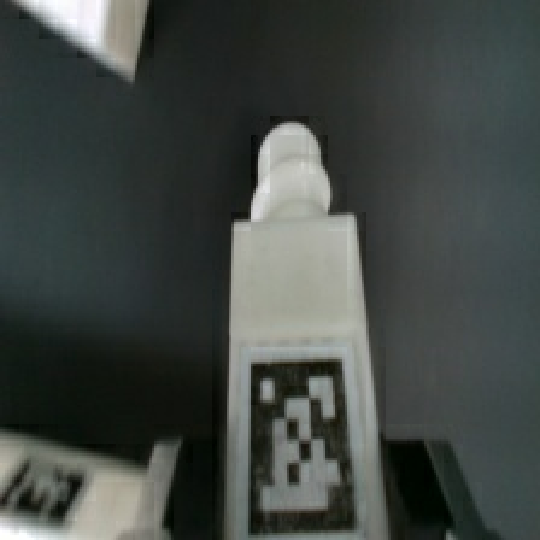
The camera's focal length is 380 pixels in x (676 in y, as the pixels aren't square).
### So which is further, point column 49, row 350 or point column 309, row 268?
point column 49, row 350

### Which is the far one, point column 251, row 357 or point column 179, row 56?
point column 179, row 56

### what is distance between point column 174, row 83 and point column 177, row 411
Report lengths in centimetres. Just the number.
6.4

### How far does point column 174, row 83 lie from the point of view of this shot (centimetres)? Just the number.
12.8

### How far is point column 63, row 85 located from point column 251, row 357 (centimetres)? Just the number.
9.2

